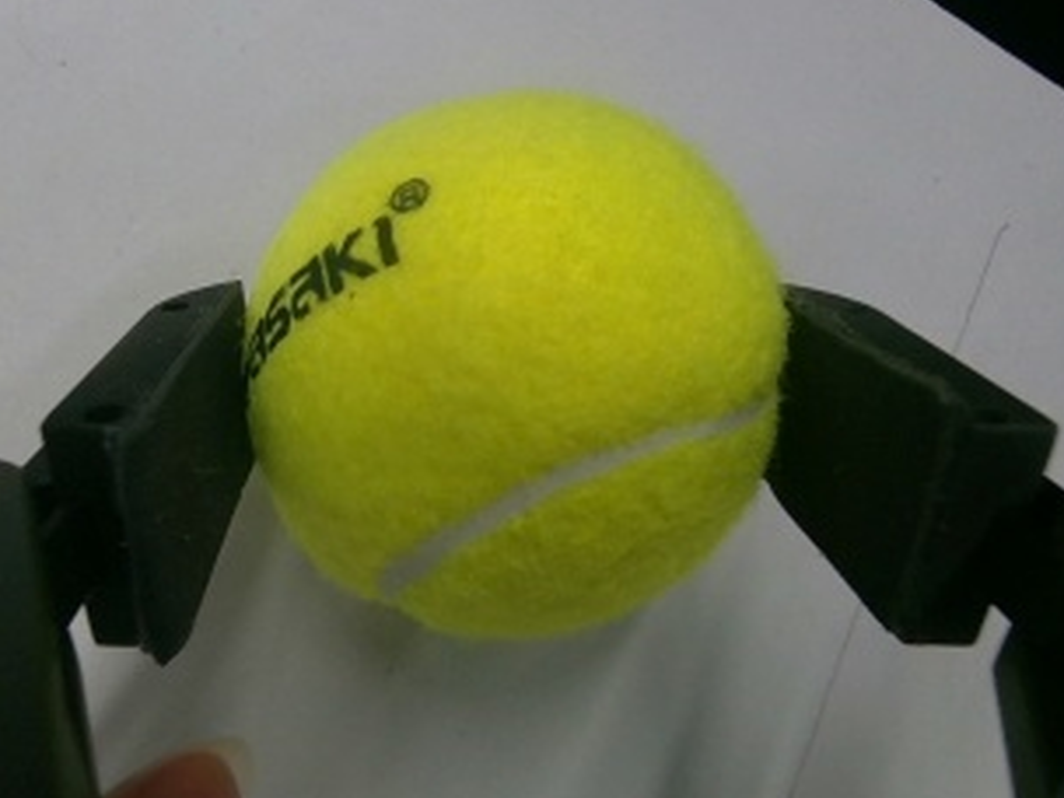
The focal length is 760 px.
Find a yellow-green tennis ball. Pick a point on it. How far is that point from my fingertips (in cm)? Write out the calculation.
Where the fingertips would meet: pixel (488, 370), depth ≈ 10.8 cm
Yellow-green tennis ball: pixel (512, 348), depth ≈ 6.3 cm
Forward = object depth - fingertip depth = 6.3 - 10.8 = -4.5 cm
Right of the fingertips ≈ 0.0 cm
Down from the fingertips ≈ 0.0 cm
Total distance = √(forward² + right² + down²) = √((-4.5)² + 0.0² + 0.0²) = 4.5 cm
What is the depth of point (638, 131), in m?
0.073
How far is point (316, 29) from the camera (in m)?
0.156
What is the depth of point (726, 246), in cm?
7.3
